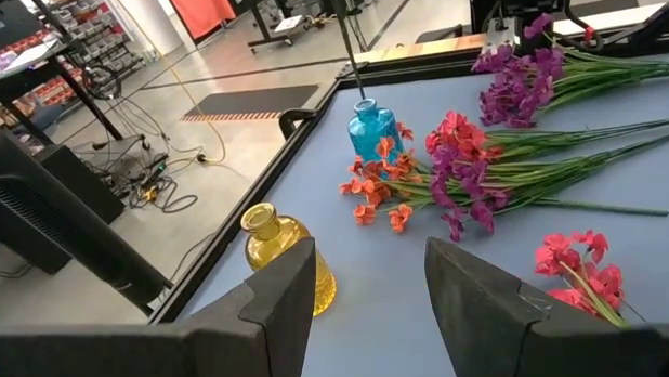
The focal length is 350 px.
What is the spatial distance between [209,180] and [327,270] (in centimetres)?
218.6

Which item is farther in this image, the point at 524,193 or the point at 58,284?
the point at 58,284

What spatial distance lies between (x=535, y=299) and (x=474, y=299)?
0.48 inches

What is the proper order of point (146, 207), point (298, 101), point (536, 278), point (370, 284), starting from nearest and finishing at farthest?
point (536, 278) → point (370, 284) → point (146, 207) → point (298, 101)

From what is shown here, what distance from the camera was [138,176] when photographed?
2758 mm

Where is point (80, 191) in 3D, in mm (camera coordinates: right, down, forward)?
(-1590, 17, 2200)

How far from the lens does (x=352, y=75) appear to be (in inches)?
29.30

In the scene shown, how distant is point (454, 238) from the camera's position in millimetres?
372

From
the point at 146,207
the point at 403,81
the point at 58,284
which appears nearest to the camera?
the point at 403,81

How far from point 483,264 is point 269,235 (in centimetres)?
25.0

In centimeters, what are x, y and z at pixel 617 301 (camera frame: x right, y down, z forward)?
(21.8, 8.7, 26.3)

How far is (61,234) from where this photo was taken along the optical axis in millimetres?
1073

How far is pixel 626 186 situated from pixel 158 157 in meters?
3.06

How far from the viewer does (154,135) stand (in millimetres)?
3271

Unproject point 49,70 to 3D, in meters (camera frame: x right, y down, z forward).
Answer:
(-2.047, -0.843, 2.528)

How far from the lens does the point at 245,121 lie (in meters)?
2.88

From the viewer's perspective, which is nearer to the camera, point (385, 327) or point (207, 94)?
point (385, 327)

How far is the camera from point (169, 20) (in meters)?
5.18

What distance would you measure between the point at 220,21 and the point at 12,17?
3.24m

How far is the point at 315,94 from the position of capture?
9.235 ft

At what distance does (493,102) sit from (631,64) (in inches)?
6.81

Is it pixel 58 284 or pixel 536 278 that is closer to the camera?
pixel 536 278

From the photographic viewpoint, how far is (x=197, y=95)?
375.2 centimetres
